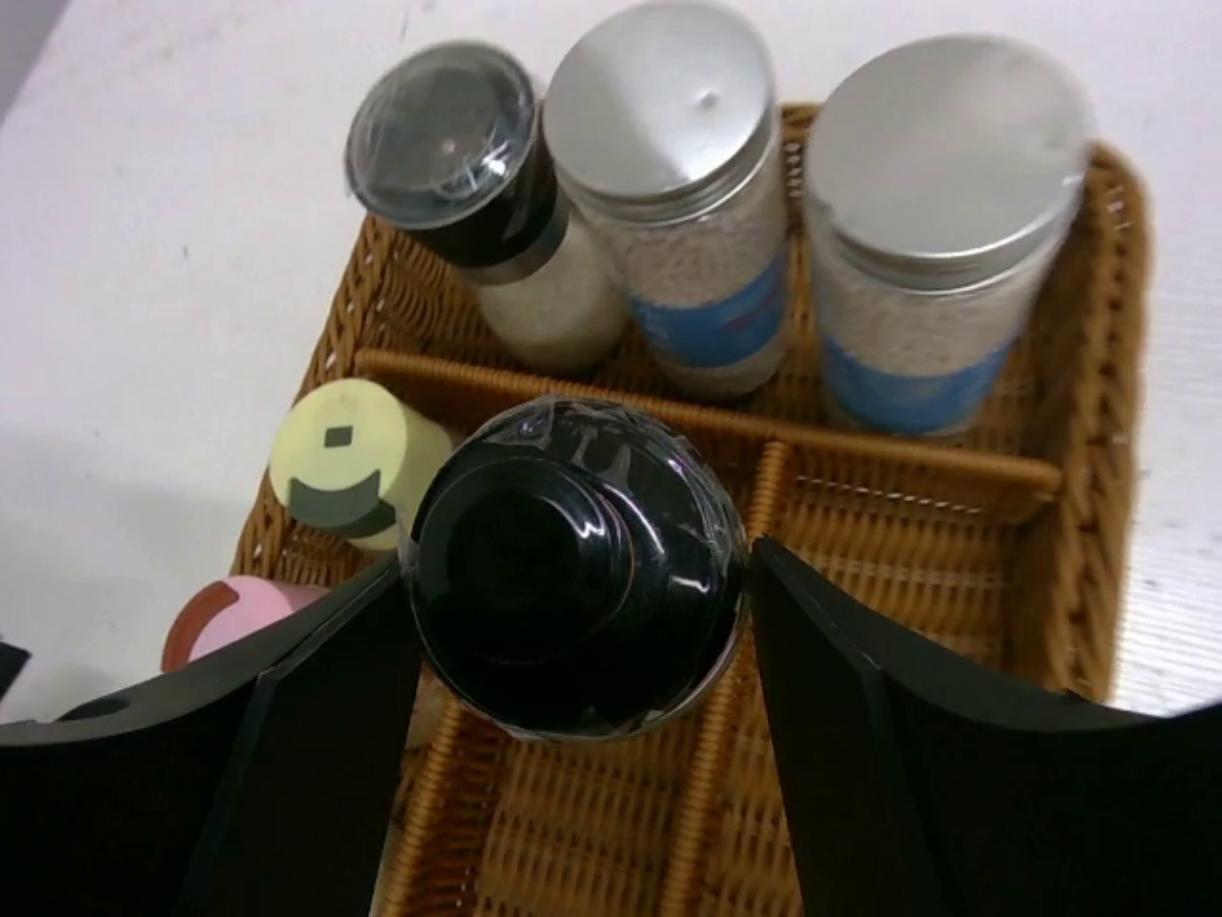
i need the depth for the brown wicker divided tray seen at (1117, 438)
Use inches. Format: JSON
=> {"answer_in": 8.8}
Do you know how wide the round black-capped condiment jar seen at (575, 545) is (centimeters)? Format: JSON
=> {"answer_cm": 5.5}
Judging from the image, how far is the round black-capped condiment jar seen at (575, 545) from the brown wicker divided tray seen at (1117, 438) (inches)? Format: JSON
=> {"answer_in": 7.7}
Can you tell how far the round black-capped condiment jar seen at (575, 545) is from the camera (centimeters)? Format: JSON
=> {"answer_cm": 10.6}
